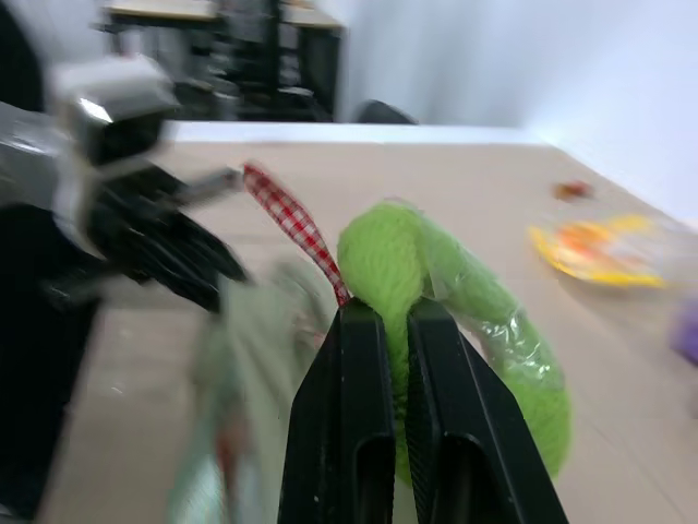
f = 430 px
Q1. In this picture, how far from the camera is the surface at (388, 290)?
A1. 82mm

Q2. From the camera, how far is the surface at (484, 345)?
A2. 107mm

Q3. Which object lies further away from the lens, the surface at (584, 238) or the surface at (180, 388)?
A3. the surface at (584, 238)

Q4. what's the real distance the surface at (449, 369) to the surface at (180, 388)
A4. 304mm

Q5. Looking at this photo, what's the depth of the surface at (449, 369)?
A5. 68mm

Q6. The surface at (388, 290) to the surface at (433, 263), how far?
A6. 15mm

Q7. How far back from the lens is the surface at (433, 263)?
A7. 91mm

